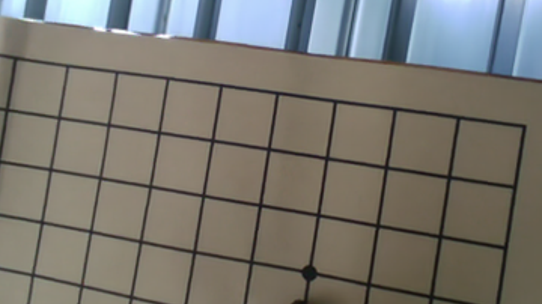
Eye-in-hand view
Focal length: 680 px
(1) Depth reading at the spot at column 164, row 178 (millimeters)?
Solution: 283 millimetres
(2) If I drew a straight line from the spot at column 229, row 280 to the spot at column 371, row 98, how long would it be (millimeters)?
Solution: 92 millimetres
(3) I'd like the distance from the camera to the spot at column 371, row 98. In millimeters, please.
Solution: 263 millimetres
